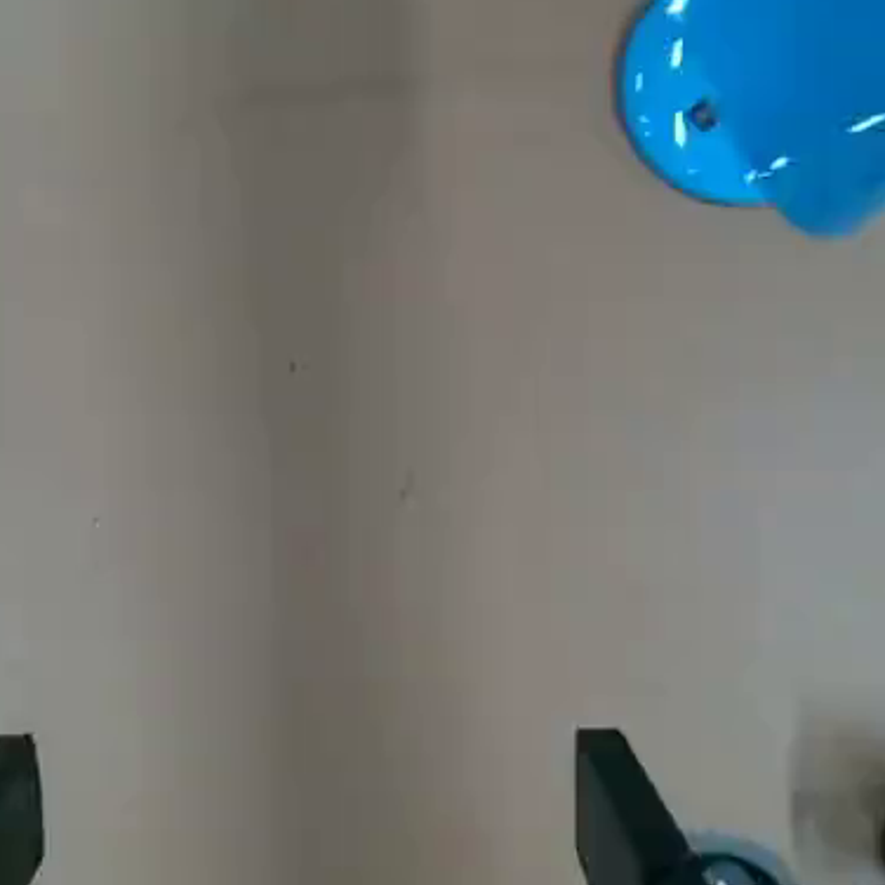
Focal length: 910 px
Q: The blue desk lamp near (834, 52), left of the hand or right of it?
a. left
b. right
A: b.
Q: Is the gripper going to be short of the blue desk lamp near (834, 52) even after moving 19 centimetres in the direction it points?
a. Yes
b. No
A: b.
Q: In the gripper's own coordinates, how far up or down is the blue desk lamp near (834, 52) from its approach axis?
a. down: 13.9 centimetres
b. up: 13.9 centimetres
A: b.
